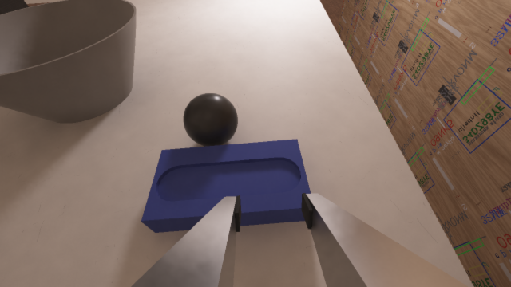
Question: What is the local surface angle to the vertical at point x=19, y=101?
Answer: 28°.

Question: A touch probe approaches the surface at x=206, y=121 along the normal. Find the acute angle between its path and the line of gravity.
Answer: 50°.

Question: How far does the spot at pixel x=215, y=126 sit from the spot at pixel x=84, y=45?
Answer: 0.359 meters.

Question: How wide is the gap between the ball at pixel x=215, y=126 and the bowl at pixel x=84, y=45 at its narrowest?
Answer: 0.122 meters.

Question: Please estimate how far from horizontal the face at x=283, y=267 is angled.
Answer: 0°.

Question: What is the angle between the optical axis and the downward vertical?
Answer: 40°.

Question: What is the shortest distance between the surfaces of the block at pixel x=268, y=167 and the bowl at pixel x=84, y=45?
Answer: 0.138 meters.

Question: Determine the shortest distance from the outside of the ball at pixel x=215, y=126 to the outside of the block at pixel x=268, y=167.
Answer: 0.006 meters.

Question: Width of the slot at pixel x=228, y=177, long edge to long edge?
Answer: 0.041 meters.

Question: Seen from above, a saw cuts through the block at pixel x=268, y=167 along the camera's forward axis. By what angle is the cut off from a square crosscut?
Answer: 3°.

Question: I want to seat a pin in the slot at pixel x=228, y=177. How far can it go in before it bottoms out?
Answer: 0.005 meters.

